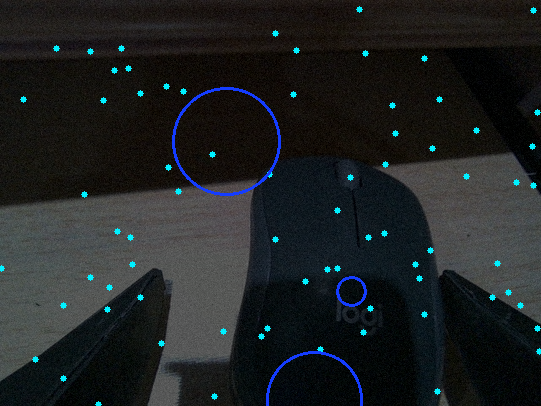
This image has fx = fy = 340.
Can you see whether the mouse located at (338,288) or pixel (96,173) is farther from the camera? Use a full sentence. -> Of the mouse located at (338,288) and pixel (96,173), the one with the larger depth is pixel (96,173).
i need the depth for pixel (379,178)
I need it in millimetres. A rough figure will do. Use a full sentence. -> The camera's distance to pixel (379,178) comes out to 113 millimeters.
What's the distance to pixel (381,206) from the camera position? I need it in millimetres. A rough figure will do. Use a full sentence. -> Seen from the camera, pixel (381,206) lies at a depth of 106 millimeters.
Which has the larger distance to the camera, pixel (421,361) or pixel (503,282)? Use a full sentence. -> Comparing pixel (503,282) and pixel (421,361), the more distant object is pixel (503,282).
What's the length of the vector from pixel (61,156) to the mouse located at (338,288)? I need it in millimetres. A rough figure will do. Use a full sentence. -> The Euclidean distance from pixel (61,156) to the mouse located at (338,288) measures 114 millimeters.
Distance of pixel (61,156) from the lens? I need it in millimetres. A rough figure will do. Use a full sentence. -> From the viewpoint of this photo, pixel (61,156) is 128 millimeters away.
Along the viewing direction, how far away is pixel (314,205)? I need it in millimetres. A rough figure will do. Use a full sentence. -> Pixel (314,205) has a depth from the camera of 103 millimeters.
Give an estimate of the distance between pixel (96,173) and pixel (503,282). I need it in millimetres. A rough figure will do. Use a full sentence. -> The segment joining pixel (96,173) and pixel (503,282) has a length of 154 millimeters.
